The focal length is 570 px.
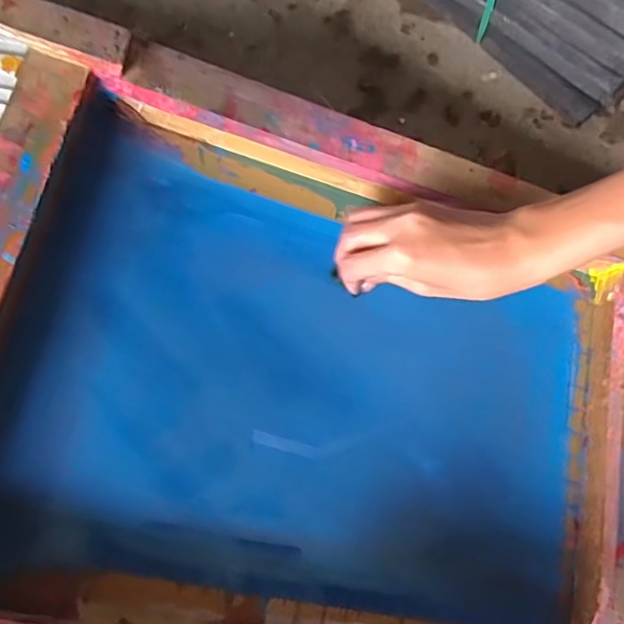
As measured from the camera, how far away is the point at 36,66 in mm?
338

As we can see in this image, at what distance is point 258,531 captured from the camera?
344 millimetres

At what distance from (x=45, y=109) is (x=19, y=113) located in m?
0.014

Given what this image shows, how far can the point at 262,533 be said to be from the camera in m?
0.344

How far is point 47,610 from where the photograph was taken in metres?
0.304

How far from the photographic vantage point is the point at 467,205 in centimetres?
40.1

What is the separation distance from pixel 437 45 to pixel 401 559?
1.515 feet

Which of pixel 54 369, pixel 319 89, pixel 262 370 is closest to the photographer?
pixel 54 369

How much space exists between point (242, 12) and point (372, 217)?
0.325 m

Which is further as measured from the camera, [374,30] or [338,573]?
[374,30]

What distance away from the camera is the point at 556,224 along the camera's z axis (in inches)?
13.00

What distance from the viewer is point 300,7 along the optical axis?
0.564 m

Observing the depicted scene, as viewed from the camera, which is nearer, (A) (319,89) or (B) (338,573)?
(B) (338,573)

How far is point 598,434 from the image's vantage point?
0.414 meters

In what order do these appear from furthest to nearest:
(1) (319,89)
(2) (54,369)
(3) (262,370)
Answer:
(1) (319,89) → (3) (262,370) → (2) (54,369)

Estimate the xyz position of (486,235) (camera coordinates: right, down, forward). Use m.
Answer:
(0.105, -0.046, 0.343)

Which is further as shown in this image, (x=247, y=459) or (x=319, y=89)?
(x=319, y=89)

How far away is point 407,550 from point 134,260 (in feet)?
0.859

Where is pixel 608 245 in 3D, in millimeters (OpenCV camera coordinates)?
(169, -38, 322)

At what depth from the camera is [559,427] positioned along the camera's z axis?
42.3 cm

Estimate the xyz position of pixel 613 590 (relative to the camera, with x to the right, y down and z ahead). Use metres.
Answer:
(0.197, 0.182, 0.361)

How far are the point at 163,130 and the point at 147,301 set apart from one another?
0.119 m

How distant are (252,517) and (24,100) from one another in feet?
0.923
